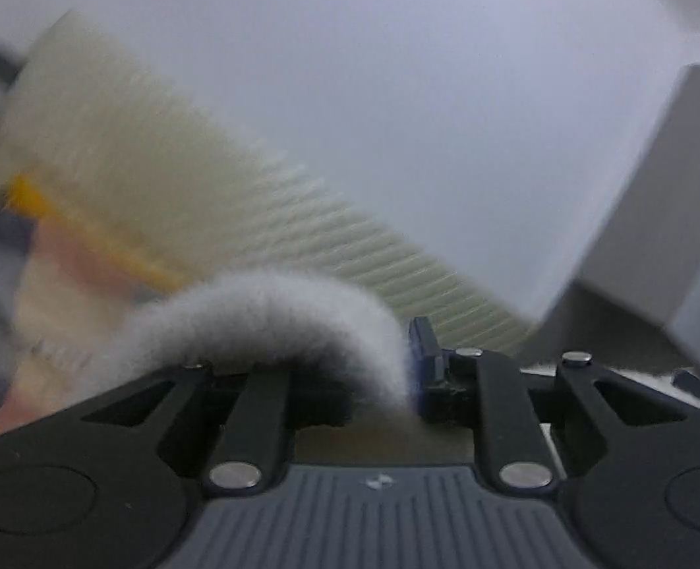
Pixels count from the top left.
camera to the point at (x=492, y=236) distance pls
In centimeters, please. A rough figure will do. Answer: 166
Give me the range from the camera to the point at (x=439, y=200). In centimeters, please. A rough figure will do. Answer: 154
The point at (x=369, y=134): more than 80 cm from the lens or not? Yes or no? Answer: yes
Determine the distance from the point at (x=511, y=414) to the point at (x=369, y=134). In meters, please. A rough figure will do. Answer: 1.40
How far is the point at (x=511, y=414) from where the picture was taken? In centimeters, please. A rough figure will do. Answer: 8
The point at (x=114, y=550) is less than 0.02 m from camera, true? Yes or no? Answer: no
